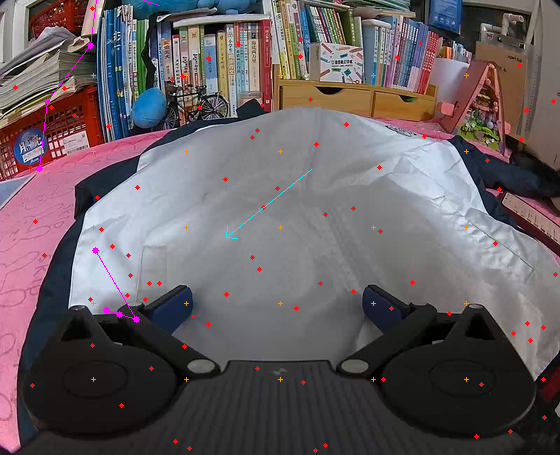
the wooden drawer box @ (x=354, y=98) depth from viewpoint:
53.7 cm
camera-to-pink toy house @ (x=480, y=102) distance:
44.6 cm
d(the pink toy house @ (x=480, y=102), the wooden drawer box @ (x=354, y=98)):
32.8 cm
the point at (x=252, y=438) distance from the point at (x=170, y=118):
52.9 cm
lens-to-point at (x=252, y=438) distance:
3.7 cm
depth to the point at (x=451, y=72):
51.6 cm
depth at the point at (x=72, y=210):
23.5 cm
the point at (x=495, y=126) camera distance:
45.5 cm
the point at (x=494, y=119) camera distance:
45.0 cm
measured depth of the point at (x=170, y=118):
45.3 cm
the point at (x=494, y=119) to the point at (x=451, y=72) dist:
18.0 cm
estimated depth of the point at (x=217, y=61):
45.7 cm
